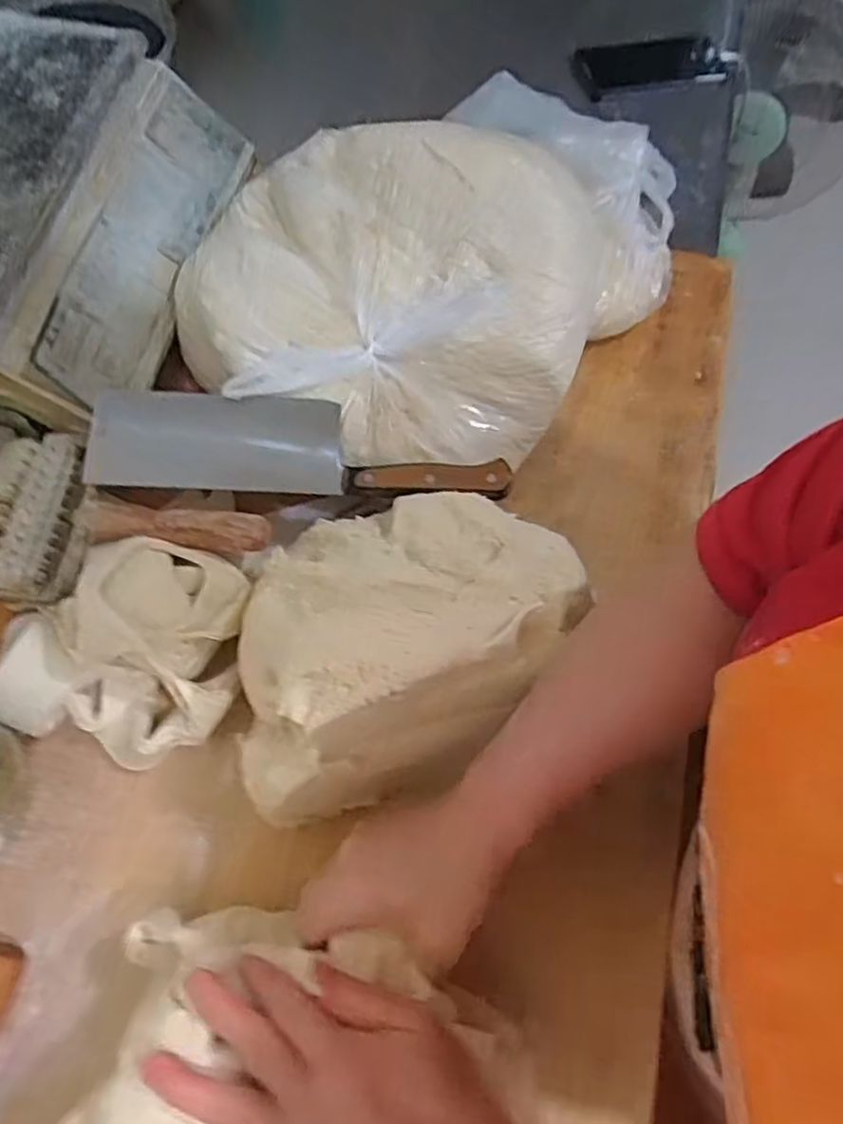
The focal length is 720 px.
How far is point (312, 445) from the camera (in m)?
0.510
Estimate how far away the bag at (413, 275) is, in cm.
54.9
